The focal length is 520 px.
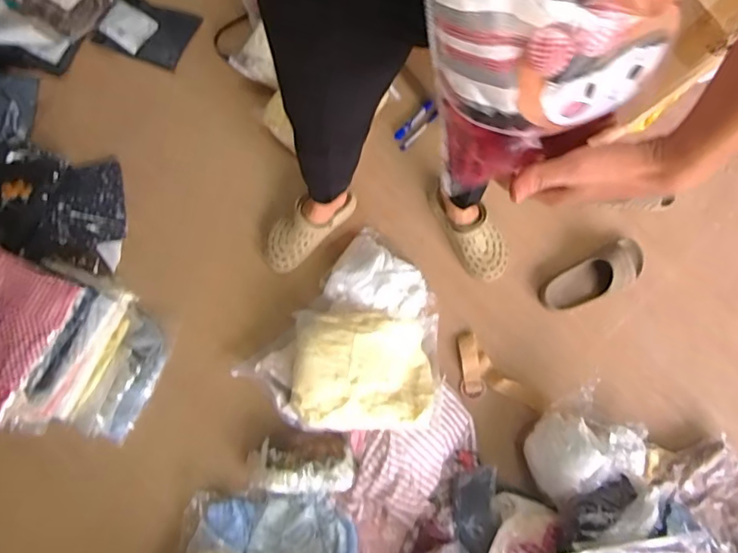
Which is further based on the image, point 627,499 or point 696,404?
point 696,404

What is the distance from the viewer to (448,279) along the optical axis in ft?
4.049

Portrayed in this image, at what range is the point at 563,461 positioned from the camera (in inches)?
40.69

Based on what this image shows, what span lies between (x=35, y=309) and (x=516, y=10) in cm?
101.4

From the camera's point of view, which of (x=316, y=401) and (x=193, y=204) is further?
(x=193, y=204)

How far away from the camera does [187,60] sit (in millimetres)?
1341

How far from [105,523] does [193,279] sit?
0.580 meters

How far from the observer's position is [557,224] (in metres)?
1.257

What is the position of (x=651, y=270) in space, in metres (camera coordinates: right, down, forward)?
(0.668, -0.013, 1.245)

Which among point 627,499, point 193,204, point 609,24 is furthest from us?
point 193,204

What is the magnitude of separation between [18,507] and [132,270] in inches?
23.36

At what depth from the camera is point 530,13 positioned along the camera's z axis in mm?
310

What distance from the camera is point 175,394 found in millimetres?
1132

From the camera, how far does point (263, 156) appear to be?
52.07 inches

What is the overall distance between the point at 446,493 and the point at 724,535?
551 mm

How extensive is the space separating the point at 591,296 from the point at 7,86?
147.2 centimetres

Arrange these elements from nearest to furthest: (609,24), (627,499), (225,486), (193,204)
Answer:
(609,24) < (627,499) < (225,486) < (193,204)

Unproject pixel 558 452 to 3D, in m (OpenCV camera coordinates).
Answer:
(0.378, 0.352, 1.048)

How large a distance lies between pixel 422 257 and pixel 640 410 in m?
0.588

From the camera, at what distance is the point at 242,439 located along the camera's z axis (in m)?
1.129

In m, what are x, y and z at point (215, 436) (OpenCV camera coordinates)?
(-0.330, 0.345, 1.122)

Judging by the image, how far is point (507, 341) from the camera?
1.202 m

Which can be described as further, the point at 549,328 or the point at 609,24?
the point at 549,328
